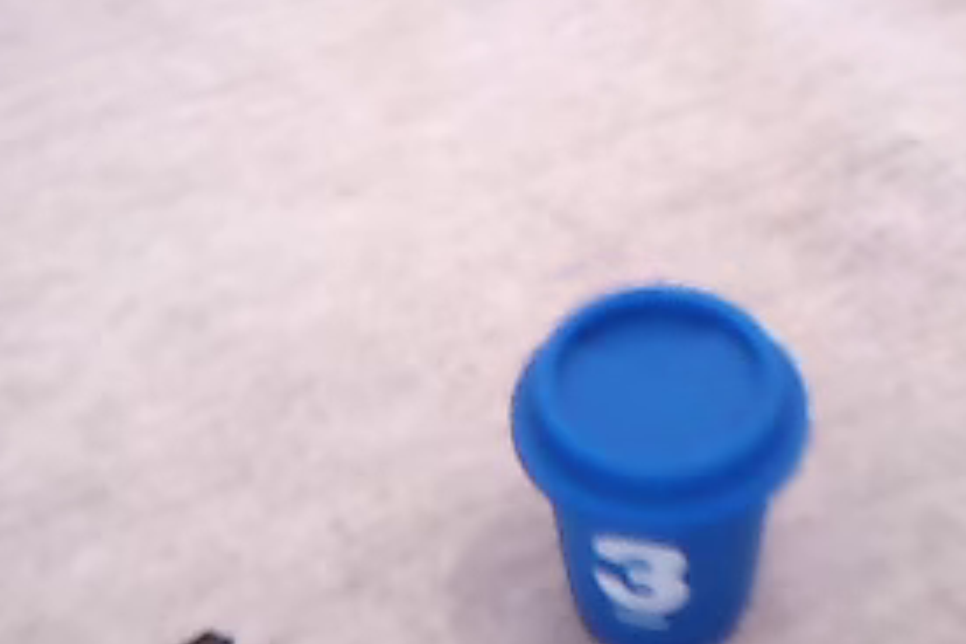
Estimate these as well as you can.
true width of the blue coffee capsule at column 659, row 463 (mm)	32
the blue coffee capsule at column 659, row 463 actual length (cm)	4.5
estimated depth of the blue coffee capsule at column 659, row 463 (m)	0.175
